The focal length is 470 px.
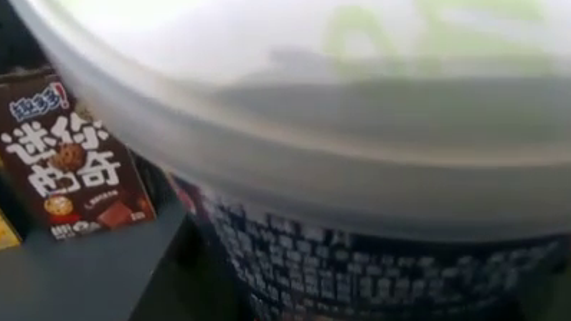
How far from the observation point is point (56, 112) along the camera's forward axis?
345mm

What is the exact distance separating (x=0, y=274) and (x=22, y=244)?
0.101ft

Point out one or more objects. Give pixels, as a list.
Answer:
- clear-lidded can (386,106)

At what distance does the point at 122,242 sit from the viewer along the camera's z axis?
0.405 meters

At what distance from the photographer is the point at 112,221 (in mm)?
413

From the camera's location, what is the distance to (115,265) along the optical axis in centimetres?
38.7

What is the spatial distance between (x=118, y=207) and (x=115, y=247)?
34 millimetres

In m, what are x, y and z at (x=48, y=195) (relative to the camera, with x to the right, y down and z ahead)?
(-0.188, 0.028, 0.386)

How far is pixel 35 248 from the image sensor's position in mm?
413

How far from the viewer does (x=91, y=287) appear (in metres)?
0.373

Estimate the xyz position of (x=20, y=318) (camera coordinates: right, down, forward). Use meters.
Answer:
(-0.196, 0.118, 0.361)

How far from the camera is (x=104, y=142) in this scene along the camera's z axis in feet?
1.199

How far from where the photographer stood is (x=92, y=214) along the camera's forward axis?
0.404m

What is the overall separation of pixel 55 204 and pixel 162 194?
9.0 centimetres

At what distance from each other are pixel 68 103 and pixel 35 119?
2.6 cm
